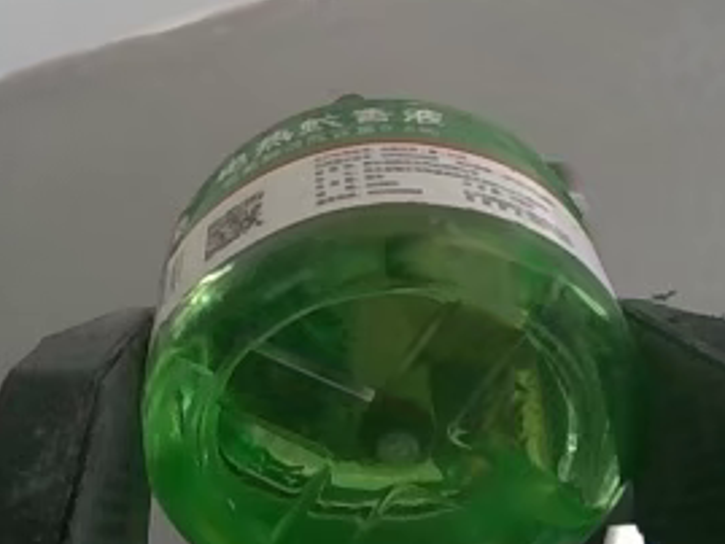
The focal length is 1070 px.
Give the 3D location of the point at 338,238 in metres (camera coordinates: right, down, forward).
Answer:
(-0.002, -0.003, 0.086)

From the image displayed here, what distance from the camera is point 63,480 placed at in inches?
2.70

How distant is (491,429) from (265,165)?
0.032 m

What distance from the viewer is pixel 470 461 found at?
0.097 metres

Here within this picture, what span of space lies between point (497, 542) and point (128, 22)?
58.8 cm

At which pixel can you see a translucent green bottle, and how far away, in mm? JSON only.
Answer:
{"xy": [384, 397], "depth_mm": 94}

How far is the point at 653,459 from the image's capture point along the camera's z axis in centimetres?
9.3

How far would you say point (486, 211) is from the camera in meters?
0.088

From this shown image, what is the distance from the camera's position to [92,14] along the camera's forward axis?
592 millimetres

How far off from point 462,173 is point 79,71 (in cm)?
60.0

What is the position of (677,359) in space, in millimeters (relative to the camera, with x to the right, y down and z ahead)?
(25, 7, 86)

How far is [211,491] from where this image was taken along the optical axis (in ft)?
0.313

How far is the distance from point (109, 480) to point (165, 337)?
0.016 m

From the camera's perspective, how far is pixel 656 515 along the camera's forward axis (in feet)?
0.303

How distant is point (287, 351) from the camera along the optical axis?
0.303ft
